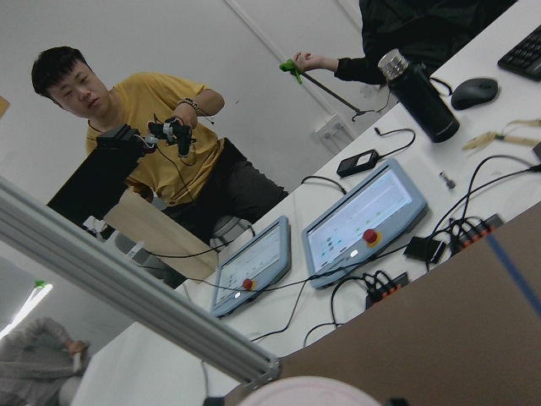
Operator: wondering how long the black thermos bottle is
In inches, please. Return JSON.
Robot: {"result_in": 9.1}
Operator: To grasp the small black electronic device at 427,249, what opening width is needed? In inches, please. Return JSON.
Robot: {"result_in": 1.7}
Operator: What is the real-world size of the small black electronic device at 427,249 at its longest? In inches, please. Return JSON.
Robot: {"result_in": 2.6}
